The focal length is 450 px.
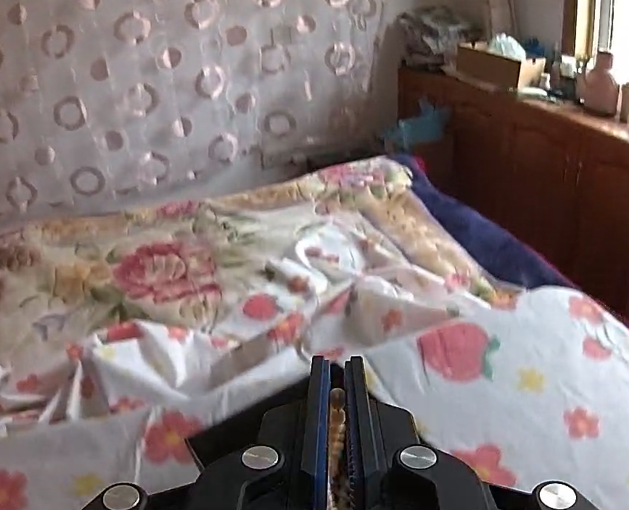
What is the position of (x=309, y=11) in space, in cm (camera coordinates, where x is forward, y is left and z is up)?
(182.4, 3.4, 110.9)

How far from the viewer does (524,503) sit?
0.220 ft

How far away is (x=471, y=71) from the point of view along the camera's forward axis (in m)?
1.709

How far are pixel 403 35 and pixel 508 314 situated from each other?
200.6 centimetres

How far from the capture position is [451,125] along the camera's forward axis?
6.183 ft

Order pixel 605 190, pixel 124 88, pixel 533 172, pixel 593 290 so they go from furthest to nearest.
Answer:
pixel 124 88 > pixel 533 172 > pixel 593 290 > pixel 605 190

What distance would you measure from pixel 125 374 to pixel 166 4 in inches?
62.91

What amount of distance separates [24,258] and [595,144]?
1.749 meters

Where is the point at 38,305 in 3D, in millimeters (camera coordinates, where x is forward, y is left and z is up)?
(892, 645, -115)

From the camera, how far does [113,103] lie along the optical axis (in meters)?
1.717

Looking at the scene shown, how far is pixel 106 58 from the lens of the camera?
1605mm

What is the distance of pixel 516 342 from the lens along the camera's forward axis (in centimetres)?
40.7

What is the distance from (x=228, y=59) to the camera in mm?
1824

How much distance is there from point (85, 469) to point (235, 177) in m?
1.906

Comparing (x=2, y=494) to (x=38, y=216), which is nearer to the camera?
(x=2, y=494)

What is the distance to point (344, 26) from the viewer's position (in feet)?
6.256

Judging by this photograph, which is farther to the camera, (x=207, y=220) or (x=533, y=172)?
(x=533, y=172)
